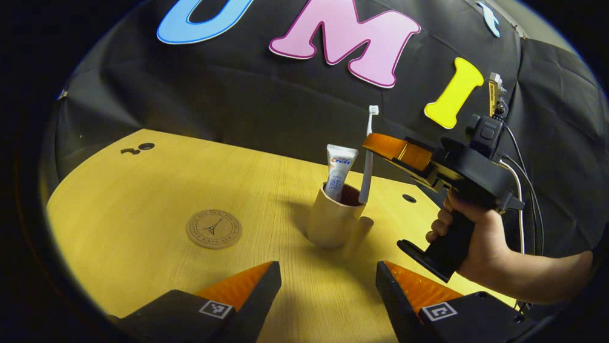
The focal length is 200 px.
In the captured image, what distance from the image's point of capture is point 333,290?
0.204 m

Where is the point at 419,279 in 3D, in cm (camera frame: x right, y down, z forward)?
(7.7, 8.5, 9.7)

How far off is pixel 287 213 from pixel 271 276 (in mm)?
217

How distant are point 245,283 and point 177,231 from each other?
195mm

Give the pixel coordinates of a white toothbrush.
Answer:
[367,179]

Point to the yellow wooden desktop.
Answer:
(144, 199)

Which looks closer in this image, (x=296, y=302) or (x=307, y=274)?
(x=296, y=302)

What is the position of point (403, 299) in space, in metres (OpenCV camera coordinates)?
(0.054, 0.085, 0.078)

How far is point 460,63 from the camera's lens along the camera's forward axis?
0.383m

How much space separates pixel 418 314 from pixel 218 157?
1.724ft

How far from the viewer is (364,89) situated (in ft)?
1.550

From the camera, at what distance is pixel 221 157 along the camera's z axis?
1.599 feet

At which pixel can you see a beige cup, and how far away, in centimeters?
[332,218], 26.1 centimeters

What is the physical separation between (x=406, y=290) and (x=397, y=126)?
56.1 centimetres

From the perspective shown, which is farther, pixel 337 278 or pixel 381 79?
pixel 381 79

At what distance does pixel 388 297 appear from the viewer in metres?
0.095

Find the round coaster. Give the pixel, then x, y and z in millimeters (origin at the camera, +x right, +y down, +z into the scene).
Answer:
(214, 228), at (-140, 96, 262)

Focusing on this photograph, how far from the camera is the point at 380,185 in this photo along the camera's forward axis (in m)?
0.579

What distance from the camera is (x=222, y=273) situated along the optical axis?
0.639 feet

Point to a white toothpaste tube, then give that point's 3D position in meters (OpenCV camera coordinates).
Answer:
[339, 170], at (0.053, -0.002, 0.291)

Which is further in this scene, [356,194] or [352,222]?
[356,194]

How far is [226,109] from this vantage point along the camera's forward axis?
492mm
